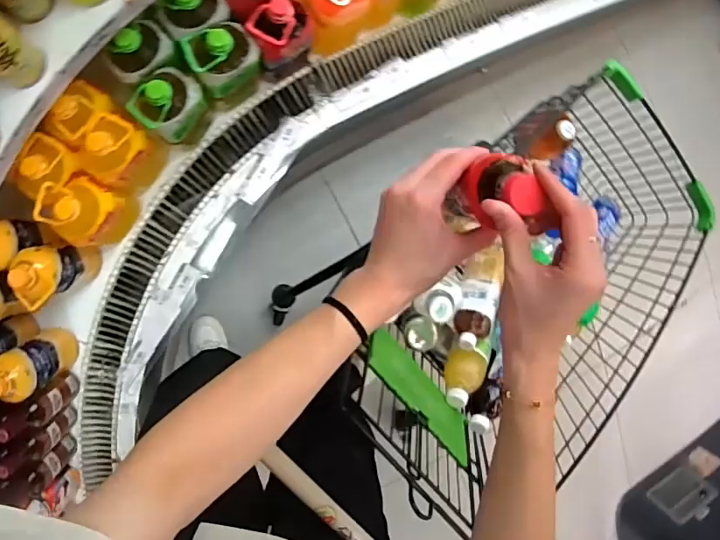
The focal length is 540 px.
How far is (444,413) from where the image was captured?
933 mm

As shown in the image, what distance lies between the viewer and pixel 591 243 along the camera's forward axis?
1.222ft

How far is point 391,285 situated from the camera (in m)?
0.451

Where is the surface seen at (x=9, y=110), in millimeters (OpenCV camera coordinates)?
(-439, -226, 576)

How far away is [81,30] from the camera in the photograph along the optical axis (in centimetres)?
58.2

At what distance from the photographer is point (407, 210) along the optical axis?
0.437 metres

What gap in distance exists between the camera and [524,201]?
0.383 m

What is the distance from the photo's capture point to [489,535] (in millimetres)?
417

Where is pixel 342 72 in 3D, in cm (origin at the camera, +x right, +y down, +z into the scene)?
(-1.6, -39.5, 104.1)

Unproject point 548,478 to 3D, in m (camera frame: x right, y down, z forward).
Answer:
(0.169, 0.164, 0.412)

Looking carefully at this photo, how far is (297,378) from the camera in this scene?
43.1 cm

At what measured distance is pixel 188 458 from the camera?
1.196ft
